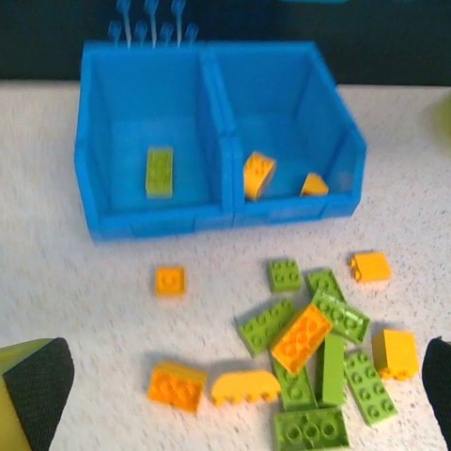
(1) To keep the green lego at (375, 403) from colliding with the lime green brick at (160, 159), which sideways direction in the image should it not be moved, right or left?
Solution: left
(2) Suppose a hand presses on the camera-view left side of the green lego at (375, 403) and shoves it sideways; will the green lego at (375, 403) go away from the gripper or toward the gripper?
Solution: away from the gripper
